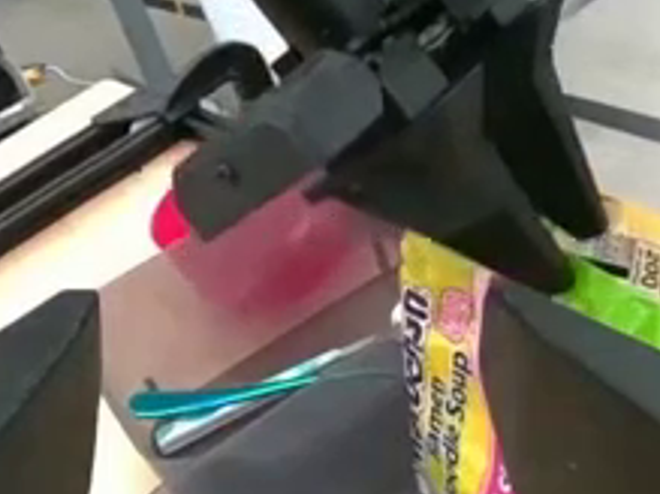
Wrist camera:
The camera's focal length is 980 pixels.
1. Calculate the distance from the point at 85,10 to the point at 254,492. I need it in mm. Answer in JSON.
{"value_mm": 3513}
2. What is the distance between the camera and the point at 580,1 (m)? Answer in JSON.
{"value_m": 2.615}
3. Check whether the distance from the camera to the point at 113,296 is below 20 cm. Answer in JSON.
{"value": false}
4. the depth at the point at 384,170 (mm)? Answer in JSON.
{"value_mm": 278}
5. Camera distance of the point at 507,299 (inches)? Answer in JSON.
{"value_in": 4.2}
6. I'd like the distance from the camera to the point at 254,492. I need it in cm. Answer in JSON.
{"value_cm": 37.6}
